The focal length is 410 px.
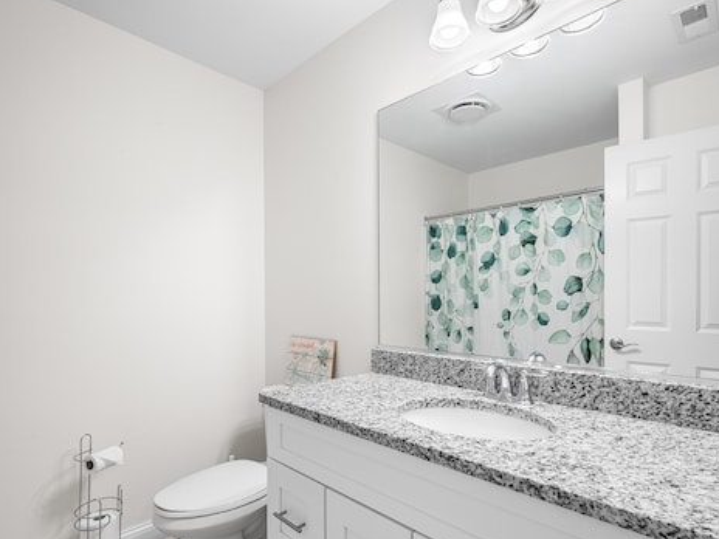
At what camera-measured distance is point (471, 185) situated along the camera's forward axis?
1475 mm

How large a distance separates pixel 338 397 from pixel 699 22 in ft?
4.48

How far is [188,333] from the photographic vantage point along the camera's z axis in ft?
6.94

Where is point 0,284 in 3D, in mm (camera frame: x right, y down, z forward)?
(-1380, 61, 1618)

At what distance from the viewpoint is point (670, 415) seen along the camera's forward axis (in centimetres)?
98

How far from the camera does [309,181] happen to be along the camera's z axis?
7.01 ft

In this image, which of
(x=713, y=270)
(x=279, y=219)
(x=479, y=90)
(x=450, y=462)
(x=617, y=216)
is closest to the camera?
(x=450, y=462)

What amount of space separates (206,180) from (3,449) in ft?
4.74

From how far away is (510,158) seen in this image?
1383 mm

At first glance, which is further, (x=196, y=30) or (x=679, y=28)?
(x=196, y=30)

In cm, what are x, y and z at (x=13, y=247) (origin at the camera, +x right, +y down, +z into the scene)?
(-135, -8, 165)

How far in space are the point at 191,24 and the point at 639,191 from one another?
1.93 m

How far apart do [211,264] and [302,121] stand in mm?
886

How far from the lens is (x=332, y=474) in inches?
41.6

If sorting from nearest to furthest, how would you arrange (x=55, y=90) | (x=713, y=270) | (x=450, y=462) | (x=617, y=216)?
1. (x=450, y=462)
2. (x=713, y=270)
3. (x=617, y=216)
4. (x=55, y=90)

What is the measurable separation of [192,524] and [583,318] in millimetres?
1506

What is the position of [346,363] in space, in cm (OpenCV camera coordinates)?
(-6, 44, 189)

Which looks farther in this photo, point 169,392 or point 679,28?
point 169,392

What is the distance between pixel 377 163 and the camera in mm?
1811

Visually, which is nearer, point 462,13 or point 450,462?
point 450,462

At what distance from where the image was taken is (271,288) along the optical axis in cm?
236

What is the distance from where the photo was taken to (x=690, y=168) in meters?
1.00

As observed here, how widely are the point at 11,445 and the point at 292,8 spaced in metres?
2.10
